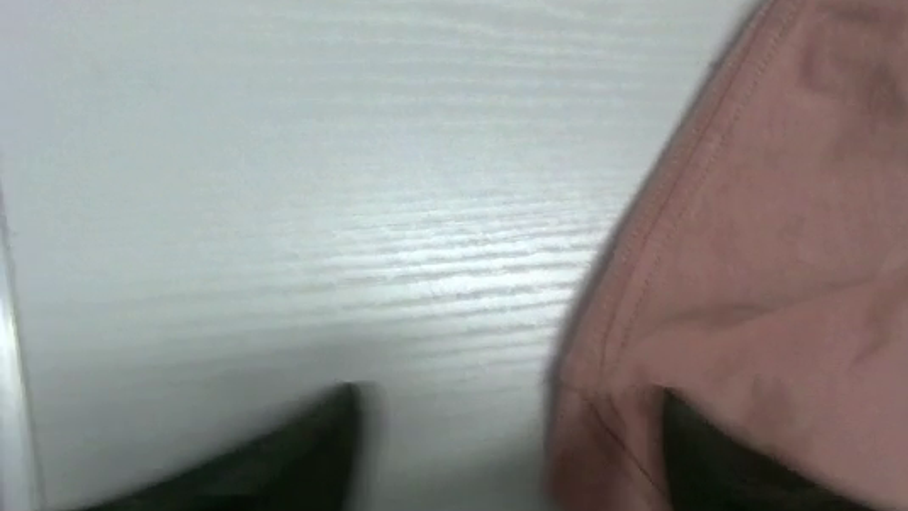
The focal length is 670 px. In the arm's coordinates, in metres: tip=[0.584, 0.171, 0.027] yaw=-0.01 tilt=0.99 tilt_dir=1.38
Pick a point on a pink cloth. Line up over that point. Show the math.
Pink cloth: pixel (846, 267)
Going straight down, the gripper lands at: (495, 398)
Offset right in the picture ≈ 0.094 m
Offset up in the picture ≈ 0.035 m
Picture right, in the arm's axes = (cos(yaw), sin(yaw)) = (cos(-0.01), sin(-0.01)) = (1.000, -0.010)
Picture up, in the arm's axes = (-sin(yaw), cos(yaw)) = (0.010, 1.000)
Move = offset right × picture right + offset up × picture up = 0.094 × (1.000, -0.010) + 0.035 × (0.010, 1.000) = (0.094, 0.034) m
Goal = tip + move = (0.584, 0.171) + (0.094, 0.034) = (0.678, 0.205) m
Length of the move = √(0.094² + 0.034²) = 0.100 m
Lined up before the move (within 0.02 m)? 0.100 ≥ 0.02, so no
